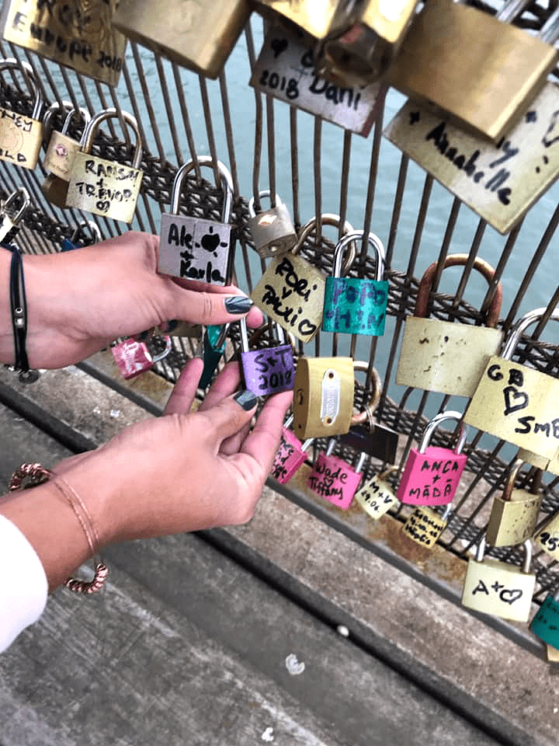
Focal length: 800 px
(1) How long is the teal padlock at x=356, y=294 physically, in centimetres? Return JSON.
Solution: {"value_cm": 5.3}
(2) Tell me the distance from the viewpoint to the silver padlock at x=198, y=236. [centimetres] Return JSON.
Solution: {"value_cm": 42.1}
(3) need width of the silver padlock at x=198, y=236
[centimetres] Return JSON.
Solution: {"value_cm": 3.9}
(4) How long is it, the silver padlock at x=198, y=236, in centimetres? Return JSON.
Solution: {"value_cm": 6.6}
